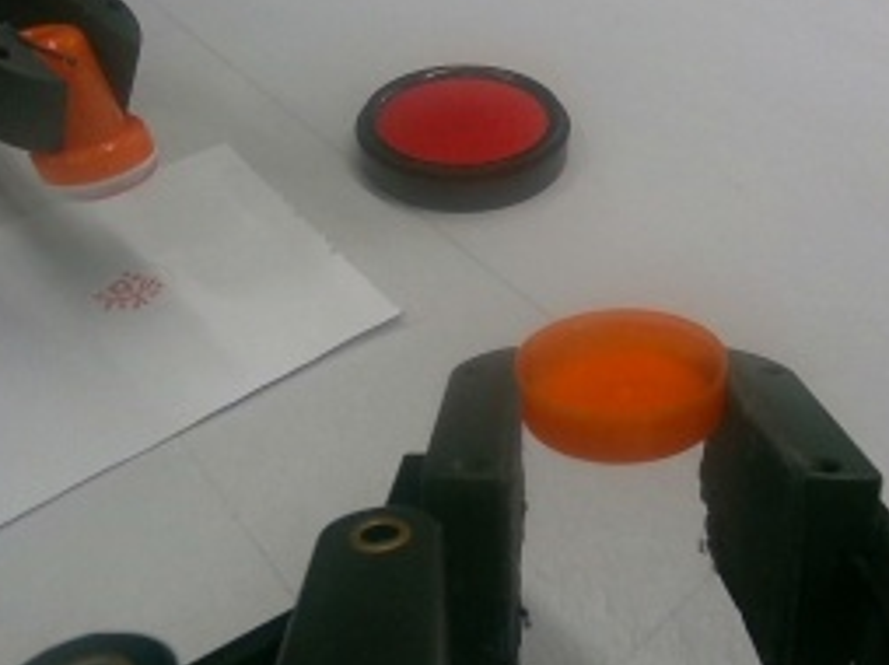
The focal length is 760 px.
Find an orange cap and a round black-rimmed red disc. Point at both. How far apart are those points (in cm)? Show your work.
Orange cap: at (103, 159), depth ≈ 16.9 cm
Round black-rimmed red disc: at (463, 124), depth ≈ 24.5 cm
Gap across the image ≈ 7.9 cm
Depth gap = 24.5 − 16.9 = 7.6 cm
Straight-line distance = √(gap across the image² + depth gap²) = √(7.9² + 7.6²) = 11.0 cm
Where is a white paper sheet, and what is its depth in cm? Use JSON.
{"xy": [33, 348], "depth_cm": 19.1}
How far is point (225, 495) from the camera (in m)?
0.164
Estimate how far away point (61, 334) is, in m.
0.194
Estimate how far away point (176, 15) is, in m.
0.316
